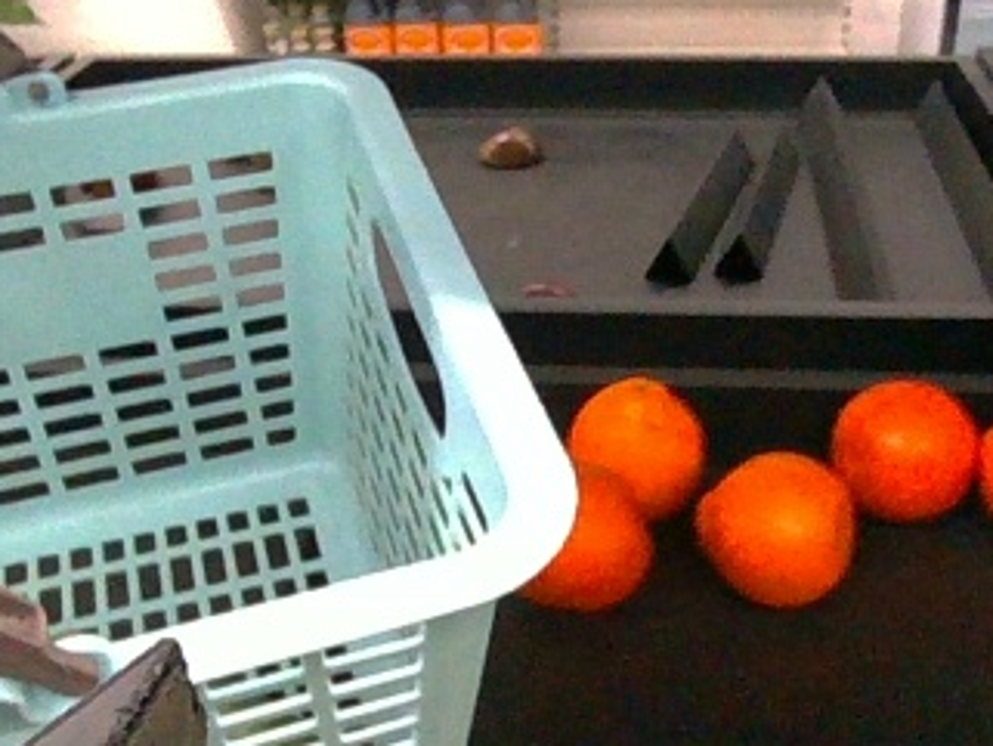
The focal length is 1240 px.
How much left-right adjustment before the fingers are lined up with the basket at (487, 416)?
0.034 metres left
How far forward along the gripper's axis does the basket at (487, 416) sit relative to the gripper's fingertips?
approximately 0.222 metres
